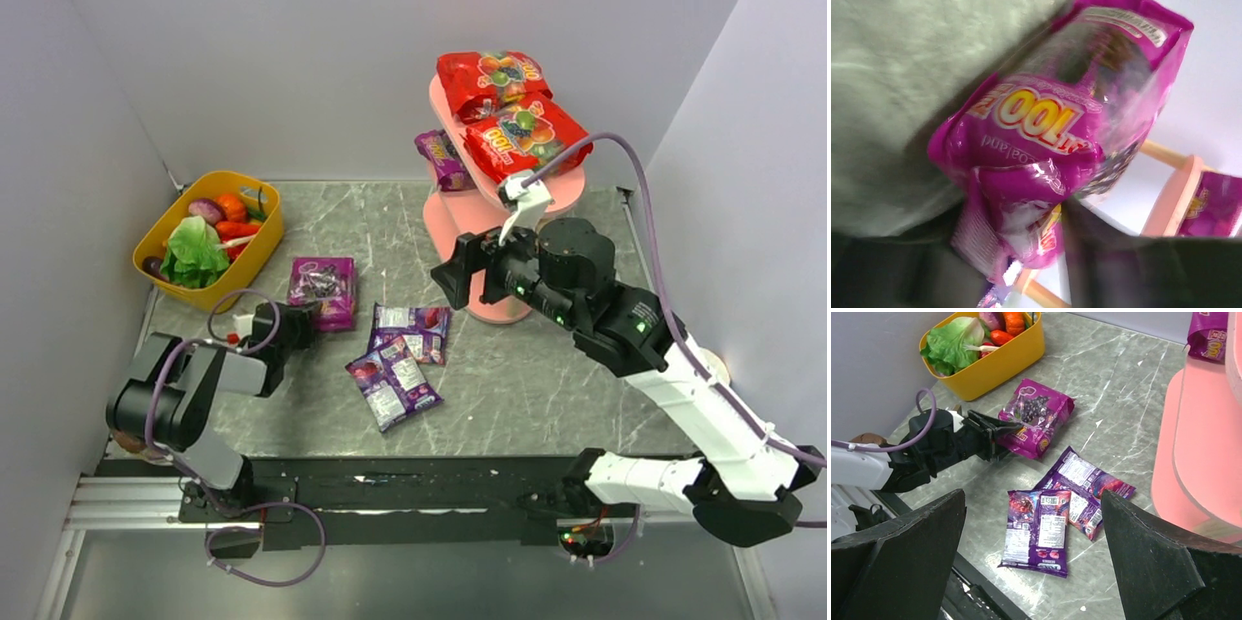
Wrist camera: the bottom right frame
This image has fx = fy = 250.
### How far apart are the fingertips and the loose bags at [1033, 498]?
Distance is 371 millimetres.

